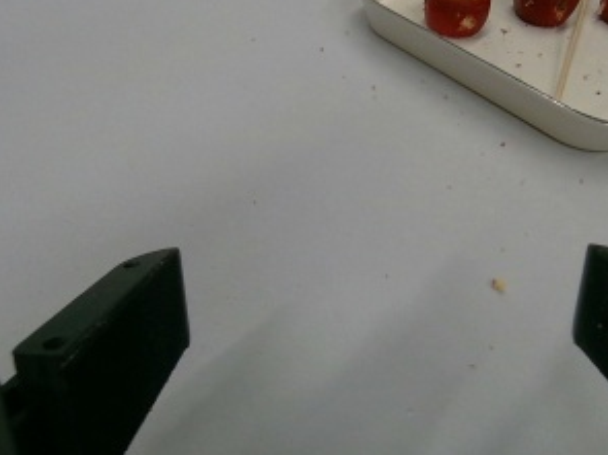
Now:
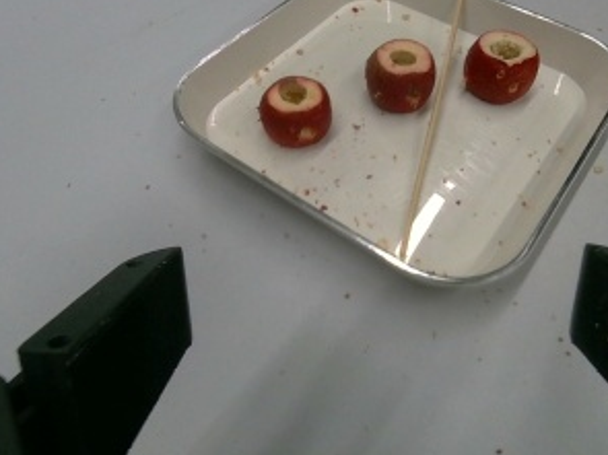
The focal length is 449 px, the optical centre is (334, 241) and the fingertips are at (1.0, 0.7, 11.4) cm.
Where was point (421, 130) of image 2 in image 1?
[561, 40]
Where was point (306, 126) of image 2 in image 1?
[469, 14]
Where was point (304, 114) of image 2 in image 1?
[472, 1]
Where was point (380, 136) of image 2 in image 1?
[525, 40]
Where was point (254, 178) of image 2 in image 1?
[418, 51]
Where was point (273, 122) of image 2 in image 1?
[439, 8]
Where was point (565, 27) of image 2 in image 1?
out of view
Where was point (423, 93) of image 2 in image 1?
[569, 8]
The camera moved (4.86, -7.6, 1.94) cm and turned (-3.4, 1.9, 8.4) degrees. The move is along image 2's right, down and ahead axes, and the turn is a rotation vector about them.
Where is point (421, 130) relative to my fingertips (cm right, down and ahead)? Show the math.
Same point in image 1: (561, 40)
Lens distortion: small
With the camera's turn undone = (561, 40) rotated by (3.4, -1.9, -8.4) degrees = (515, -20)
Disparity in y = -20 - 130 = -150 px
Pixels from centre = -20 - 241 = -261 px
Depth = (focal length * move down - pixels from centre * move ahead) / disparity = (449 * (-7.6) - (-261) * 1.94) / (-150) = (-3412.4 - (-506.34)) / (-150) = -2906.06 / (-150) = 19.4 cm
Right of the camera = (x - centre x) * depth / focal length = (421 - 334) * 19.4 / 449 = 3.8 cm
Down from the camera = (y - centre y) * depth / focal length = (130 - 241) * 19.4 / 449 = -4.8 cm
Offset = (right, down, depth) - fingertips = (3.8, -4.8, 19.4) - (1.0, 0.7, 11.4) = (2.8, -5.5, 8.0) cm
Would closing now pinch that exact spot? no
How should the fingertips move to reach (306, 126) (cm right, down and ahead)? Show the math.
Same point in image 1: (469, 14)
Lens distortion: small
With the camera's turn undone = (469, 14) rotated by (3.4, -1.9, -8.4) degrees = (420, -35)
Disparity in y = -35 - 126 = -161 px
Pixels from centre = -35 - 241 = -276 px
Depth = (focal length * move down - pixels from centre * move ahead) / disparity = (449 * (-7.6) - (-276) * 1.94) / (-161) = (-3412.4 - (-535.44)) / (-161) = -2876.96 / (-161) = 17.9 cm
Right of the camera = (x - centre x) * depth / focal length = (306 - 334) * 17.9 / 449 = -1.1 cm
Down from the camera = (y - centre y) * depth / focal length = (126 - 241) * 17.9 / 449 = -4.6 cm
Offset = (right, down, depth) - fingertips = (-1.1, -4.6, 17.9) - (1.0, 0.7, 11.4) = (-2.1, -5.3, 6.5) cm
Would closing now pinch that exact spot? no
